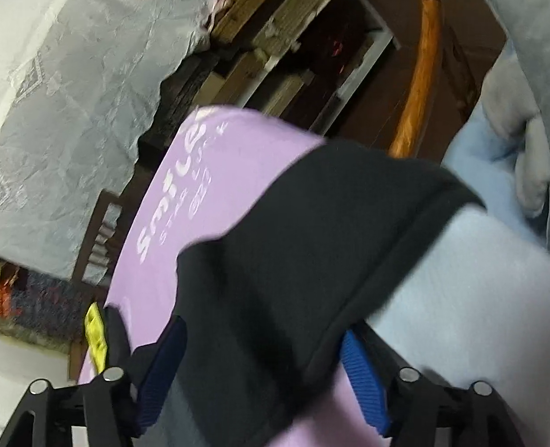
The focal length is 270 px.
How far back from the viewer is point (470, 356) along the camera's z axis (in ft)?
0.241

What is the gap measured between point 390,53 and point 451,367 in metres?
1.528

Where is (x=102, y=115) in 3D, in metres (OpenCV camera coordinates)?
(-0.596, -0.401, 0.780)

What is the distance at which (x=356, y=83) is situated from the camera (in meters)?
1.159

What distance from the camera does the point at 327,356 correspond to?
108mm

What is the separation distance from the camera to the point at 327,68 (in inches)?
43.24

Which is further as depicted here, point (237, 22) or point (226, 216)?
point (237, 22)

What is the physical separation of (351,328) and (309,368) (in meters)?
0.027

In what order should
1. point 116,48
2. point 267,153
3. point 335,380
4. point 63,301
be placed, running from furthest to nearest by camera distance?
1. point 63,301
2. point 116,48
3. point 267,153
4. point 335,380

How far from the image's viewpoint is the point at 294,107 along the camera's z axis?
1121 mm

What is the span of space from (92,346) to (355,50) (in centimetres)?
149.0

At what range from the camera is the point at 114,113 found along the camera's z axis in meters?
0.799

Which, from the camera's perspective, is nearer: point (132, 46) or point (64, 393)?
point (64, 393)

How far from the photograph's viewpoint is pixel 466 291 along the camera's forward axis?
0.086 metres

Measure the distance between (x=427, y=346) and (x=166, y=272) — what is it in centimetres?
30.1

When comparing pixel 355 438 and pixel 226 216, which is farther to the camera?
pixel 226 216

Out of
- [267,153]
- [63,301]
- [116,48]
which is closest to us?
[267,153]

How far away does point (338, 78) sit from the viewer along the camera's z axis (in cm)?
114.0

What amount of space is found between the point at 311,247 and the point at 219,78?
40.58 inches

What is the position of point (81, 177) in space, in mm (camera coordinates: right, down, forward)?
(-705, -192, 820)

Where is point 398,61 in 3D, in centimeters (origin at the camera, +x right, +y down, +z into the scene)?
(61.7, -82.3, 109.3)

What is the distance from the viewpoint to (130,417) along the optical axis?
0.056 meters

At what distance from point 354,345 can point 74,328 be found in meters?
1.720
